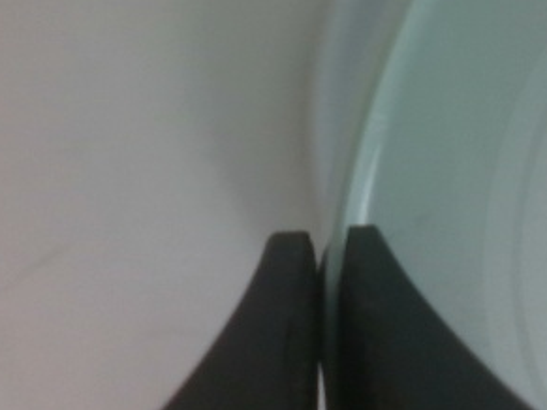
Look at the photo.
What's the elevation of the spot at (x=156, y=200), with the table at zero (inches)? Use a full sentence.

The spot at (x=156, y=200) is 0.0 inches above the table.

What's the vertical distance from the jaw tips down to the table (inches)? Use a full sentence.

The fingertips are 5.3 inches off the table.

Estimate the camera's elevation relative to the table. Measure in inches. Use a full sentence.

The lens's height over the table is 9.7 inches.

